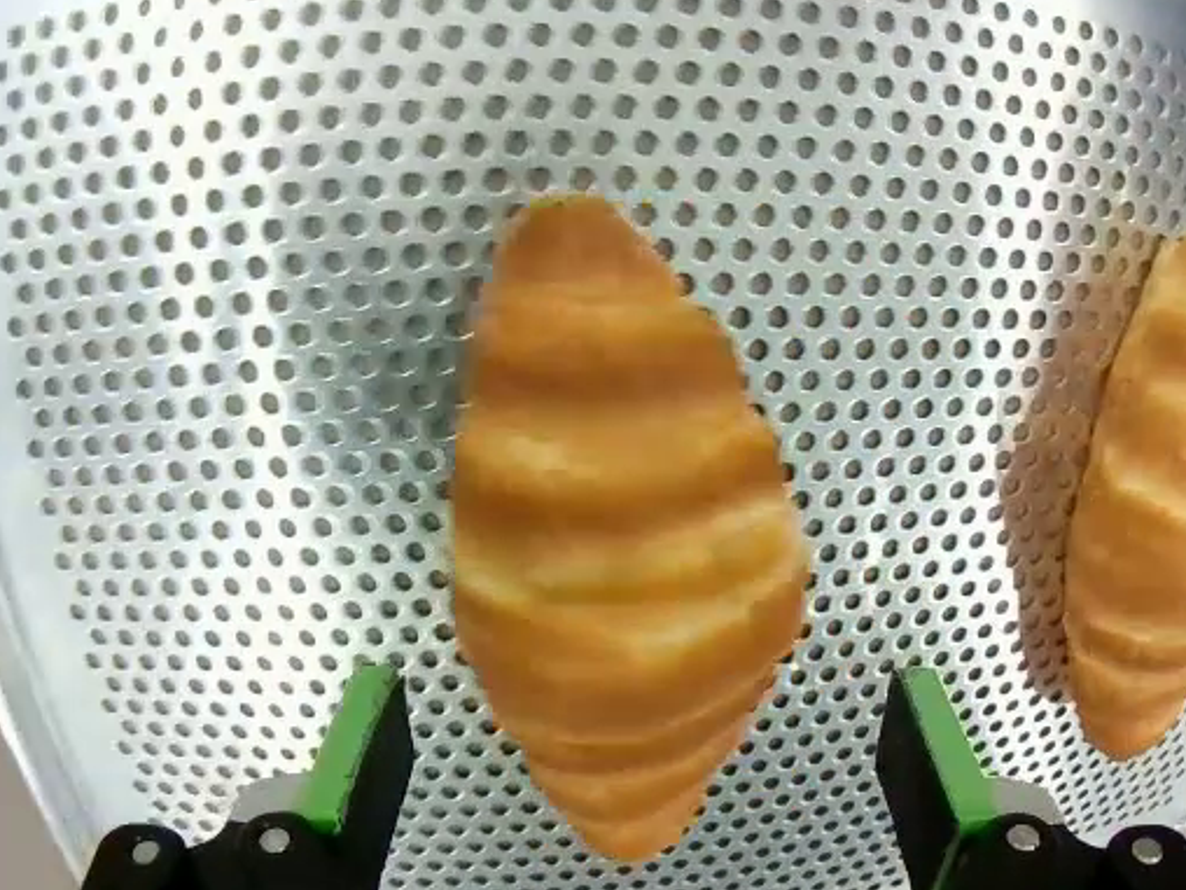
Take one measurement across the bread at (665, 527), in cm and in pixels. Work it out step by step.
True span ≈ 6.2 cm
Endpoints: (454, 527), (797, 527)
Span in the image = 797 - 454 = 343 px
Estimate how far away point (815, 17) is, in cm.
15.3
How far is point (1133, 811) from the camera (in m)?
0.259
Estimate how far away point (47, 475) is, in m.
0.158
